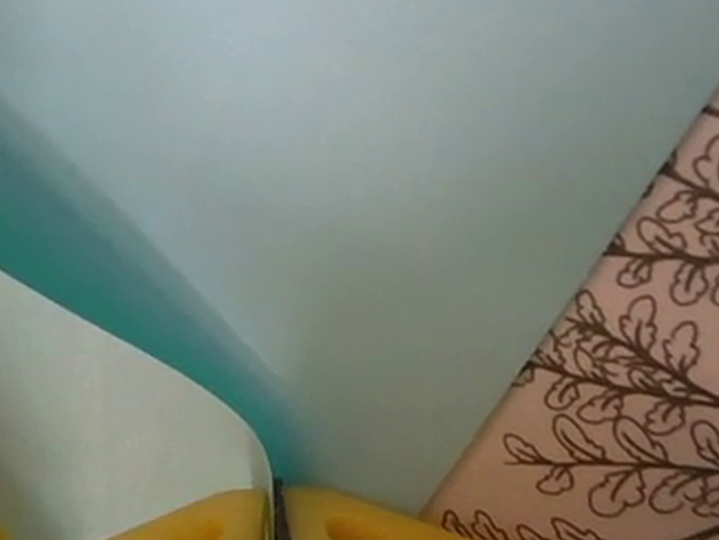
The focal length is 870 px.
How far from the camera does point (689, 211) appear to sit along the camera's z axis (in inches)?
2.53

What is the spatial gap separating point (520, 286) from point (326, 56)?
0.025 meters

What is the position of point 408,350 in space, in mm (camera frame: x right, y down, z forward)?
(4, 7, 80)

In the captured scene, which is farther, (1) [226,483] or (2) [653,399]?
(1) [226,483]

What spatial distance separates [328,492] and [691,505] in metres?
0.034

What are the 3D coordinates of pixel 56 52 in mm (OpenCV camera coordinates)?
(-32, -23, 88)

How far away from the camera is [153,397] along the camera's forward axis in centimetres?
9.3

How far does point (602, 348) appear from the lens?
7.2 centimetres

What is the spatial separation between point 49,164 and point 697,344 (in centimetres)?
6.7

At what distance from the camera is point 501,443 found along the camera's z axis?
80 mm

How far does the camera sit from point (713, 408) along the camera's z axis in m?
0.069

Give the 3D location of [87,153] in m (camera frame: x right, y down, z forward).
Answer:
(-0.029, -0.012, 0.090)

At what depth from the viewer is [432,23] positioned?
0.068 meters

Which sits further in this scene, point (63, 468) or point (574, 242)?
point (63, 468)

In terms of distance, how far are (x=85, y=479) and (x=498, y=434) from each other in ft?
0.158

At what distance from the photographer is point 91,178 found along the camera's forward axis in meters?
0.091

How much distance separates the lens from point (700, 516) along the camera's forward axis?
0.240ft

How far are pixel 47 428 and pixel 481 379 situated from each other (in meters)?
0.051

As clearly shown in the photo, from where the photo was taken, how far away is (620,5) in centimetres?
6.1

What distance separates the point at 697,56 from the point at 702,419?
0.028 meters

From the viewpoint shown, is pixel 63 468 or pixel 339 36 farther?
pixel 63 468
